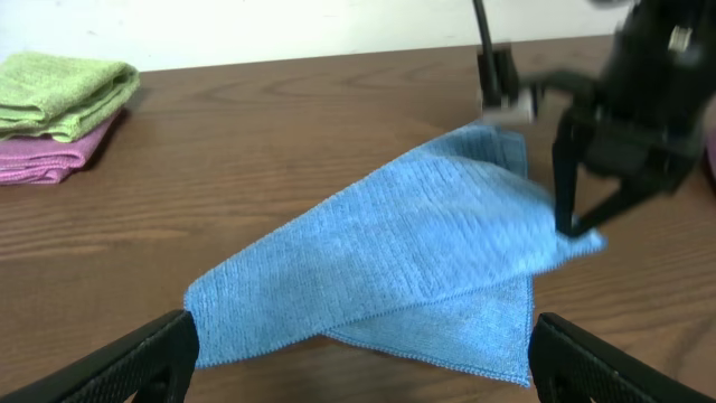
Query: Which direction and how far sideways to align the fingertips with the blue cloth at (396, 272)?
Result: In the left-right direction, the blue cloth is displaced from the claw by 2.7 cm right.
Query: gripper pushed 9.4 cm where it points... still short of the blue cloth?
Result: Yes
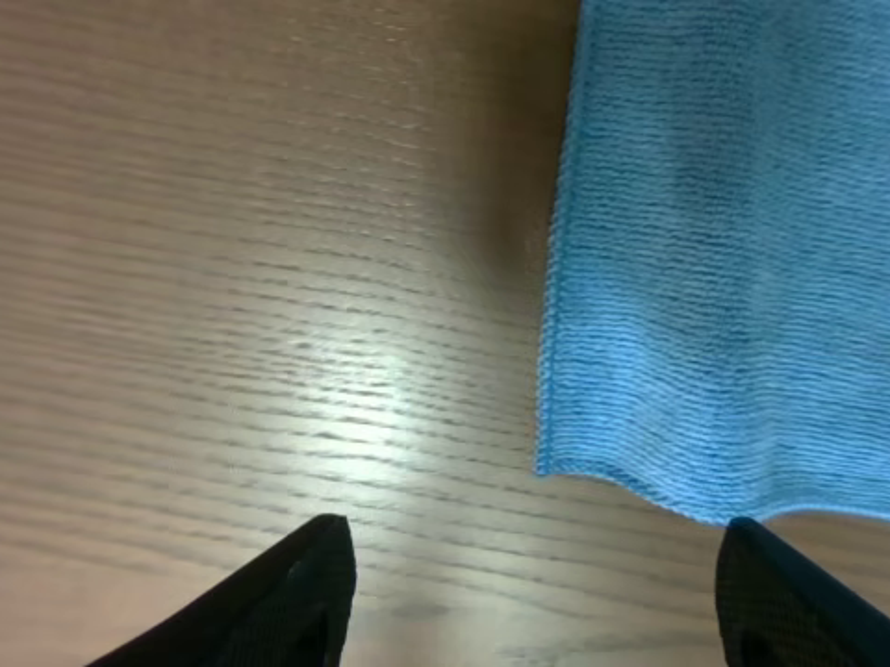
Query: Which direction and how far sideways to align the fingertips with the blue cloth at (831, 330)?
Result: In the left-right direction, the blue cloth is displaced from the claw by 8.5 cm right.
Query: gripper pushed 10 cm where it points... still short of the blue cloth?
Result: No
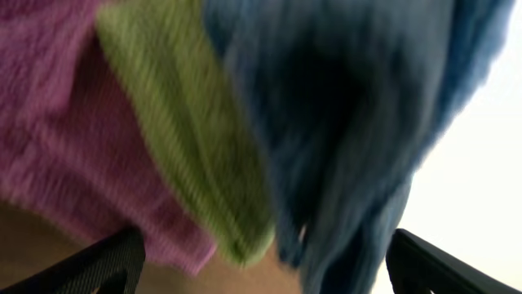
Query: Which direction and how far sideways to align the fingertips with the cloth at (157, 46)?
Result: In the left-right direction, the cloth at (157, 46) is displaced from the claw by 2.7 cm left.
